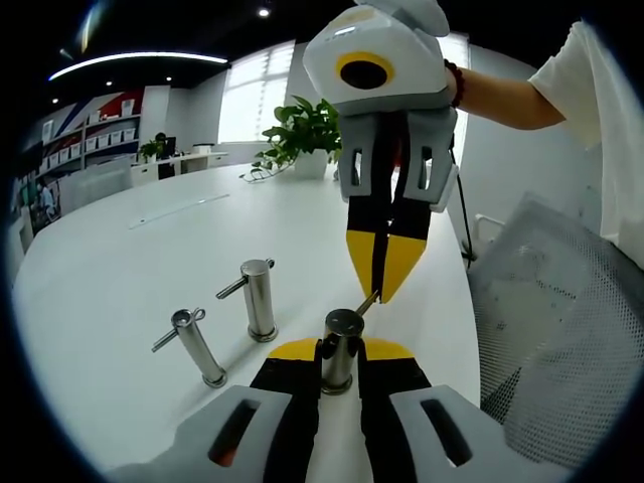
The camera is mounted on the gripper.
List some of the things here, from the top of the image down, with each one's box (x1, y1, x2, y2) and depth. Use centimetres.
1. white window blind: [218, 41, 295, 143], 261.3 cm
2. green potted plant: [249, 96, 342, 180], 73.0 cm
3. white storage box: [192, 144, 213, 154], 273.2 cm

